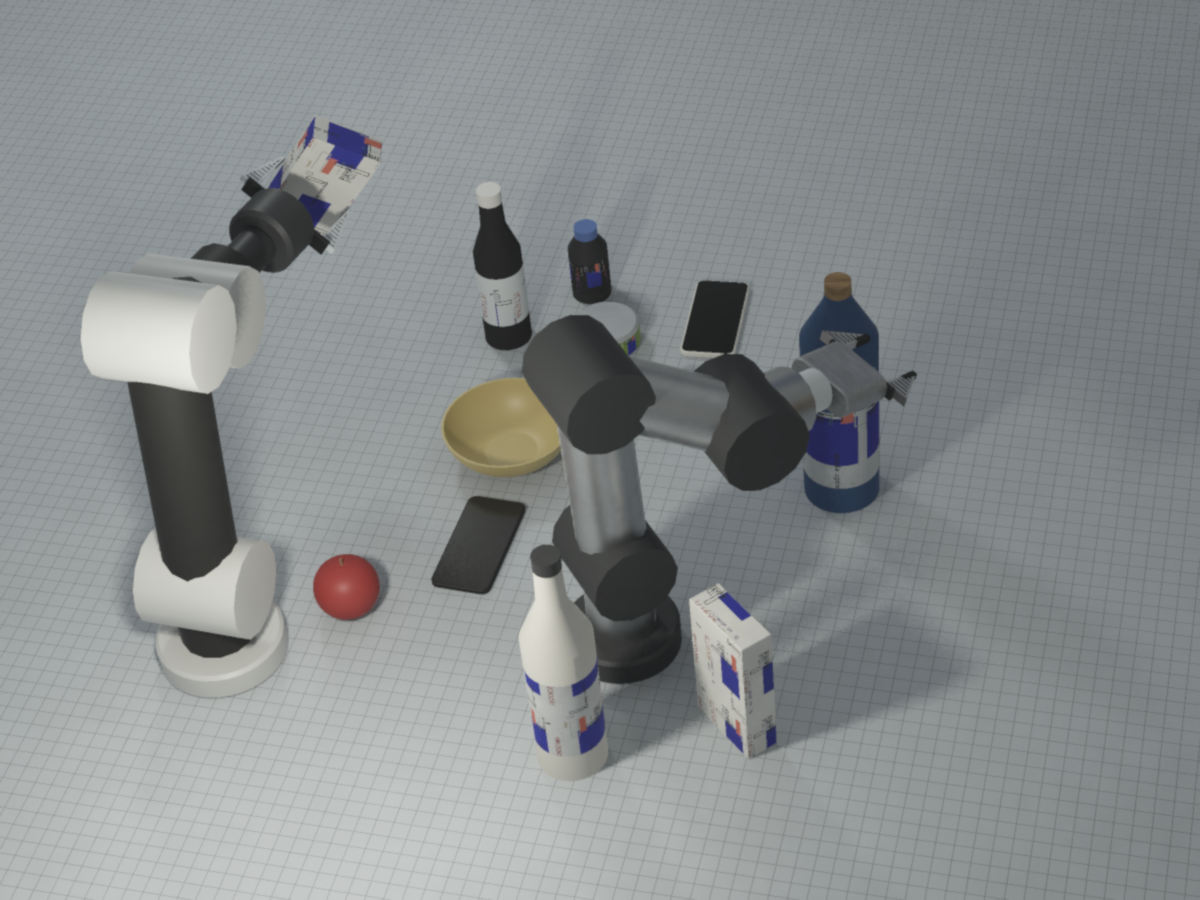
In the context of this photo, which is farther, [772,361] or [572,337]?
[772,361]

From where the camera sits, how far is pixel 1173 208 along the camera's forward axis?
3.20 metres

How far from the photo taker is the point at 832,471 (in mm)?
2797

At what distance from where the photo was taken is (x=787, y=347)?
3061 mm

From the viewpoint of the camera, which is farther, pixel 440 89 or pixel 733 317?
pixel 440 89

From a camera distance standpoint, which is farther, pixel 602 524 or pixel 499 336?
pixel 499 336

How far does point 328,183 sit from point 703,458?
1.802ft

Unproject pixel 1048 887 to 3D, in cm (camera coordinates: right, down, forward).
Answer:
(44.4, 43.4, 243.5)

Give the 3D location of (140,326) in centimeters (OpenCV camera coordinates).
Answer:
(-45.6, -12.2, 243.6)

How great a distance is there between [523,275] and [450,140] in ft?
1.52

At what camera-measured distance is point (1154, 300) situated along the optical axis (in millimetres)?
3069

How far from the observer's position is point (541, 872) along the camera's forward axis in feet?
8.20

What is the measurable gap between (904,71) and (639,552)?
3.880 ft

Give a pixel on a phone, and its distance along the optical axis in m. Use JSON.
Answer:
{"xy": [478, 545], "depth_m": 2.839}

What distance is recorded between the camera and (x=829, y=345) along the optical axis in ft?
8.54

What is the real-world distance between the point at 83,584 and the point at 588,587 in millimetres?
649

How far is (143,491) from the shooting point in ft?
9.73

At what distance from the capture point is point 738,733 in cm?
257.5
